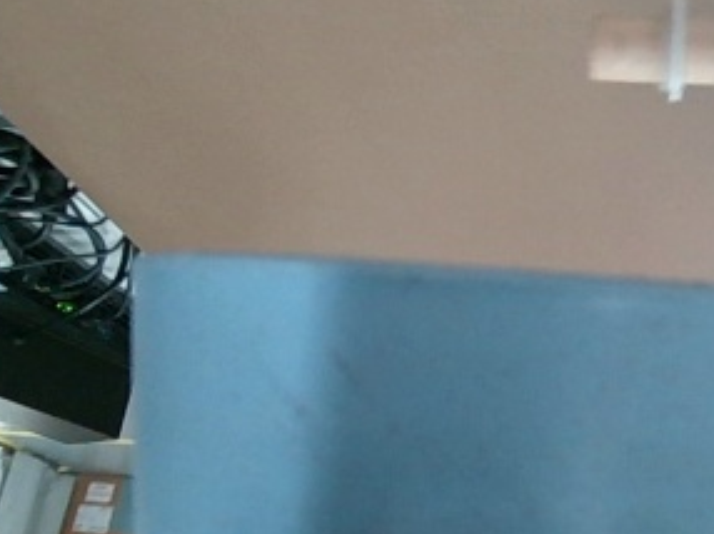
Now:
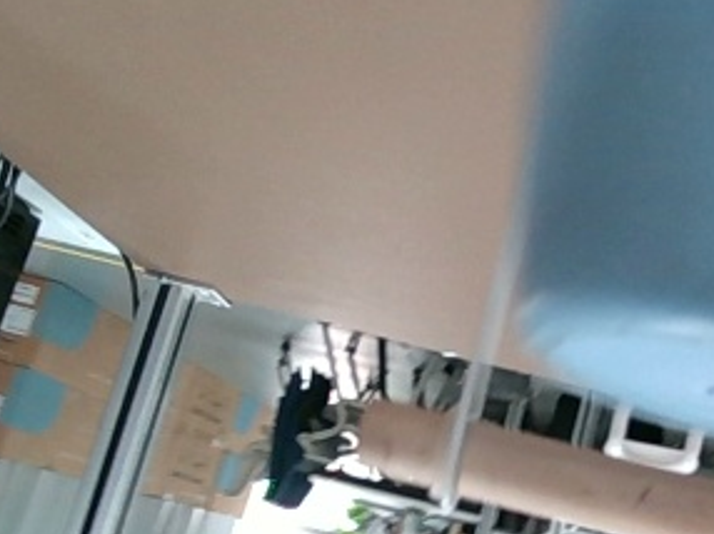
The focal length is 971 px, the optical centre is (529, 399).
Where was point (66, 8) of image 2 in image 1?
[200, 32]
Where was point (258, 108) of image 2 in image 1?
[367, 106]
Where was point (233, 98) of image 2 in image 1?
[344, 99]
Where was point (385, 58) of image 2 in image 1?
[484, 11]
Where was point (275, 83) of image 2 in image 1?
[384, 69]
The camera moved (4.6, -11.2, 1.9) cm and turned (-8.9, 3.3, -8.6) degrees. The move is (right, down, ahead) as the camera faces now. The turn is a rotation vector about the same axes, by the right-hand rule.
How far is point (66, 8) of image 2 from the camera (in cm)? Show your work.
Match in image 1: (200, 32)
Lens distortion: small
Corrected for the turn = (200, 32) rotated by (8.9, -3.3, 8.6) degrees = (184, -219)
Shift in y = -219 - 8 = -227 px
Pixels from centre = -219 - 399 = -618 px
Depth = (focal length * move down - pixels from centre * move ahead) / shift = (971 * (-11.2) - (-618) * 1.9) / (-227) = (-10875.2 - (-1174.2)) / (-227) = -9701 / (-227) = 42.7 cm
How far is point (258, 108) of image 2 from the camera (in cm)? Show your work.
Match in image 1: (367, 106)
Lens distortion: small
Corrected for the turn = (367, 106) rotated by (8.9, -3.3, 8.6) degrees = (358, -99)
Shift in y = -99 - 108 = -207 px
Pixels from centre = -99 - 399 = -498 px
Depth = (focal length * move down - pixels from centre * move ahead) / shift = (971 * (-11.2) - (-498) * 1.9) / (-207) = (-10875.2 - (-946.2)) / (-207) = -9929 / (-207) = 48.0 cm
